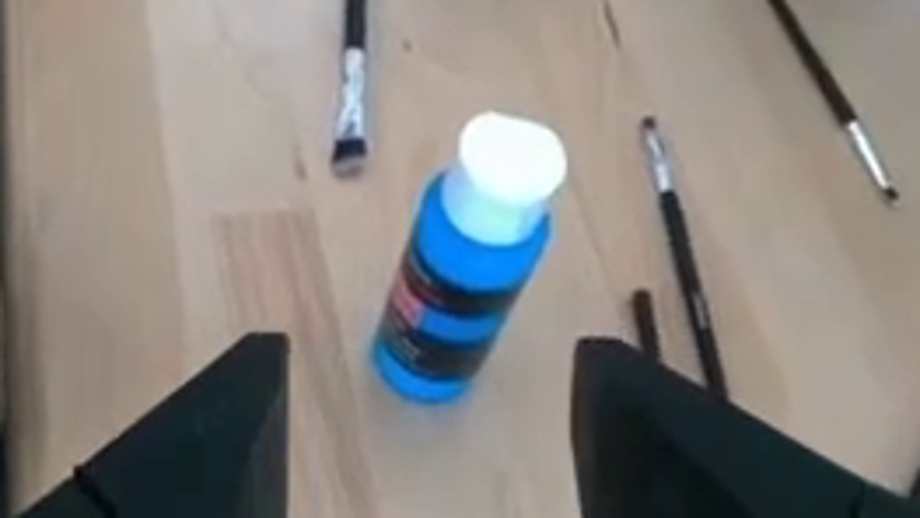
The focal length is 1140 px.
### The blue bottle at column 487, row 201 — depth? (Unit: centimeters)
27.3

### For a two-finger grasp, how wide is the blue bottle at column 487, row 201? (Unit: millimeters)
31

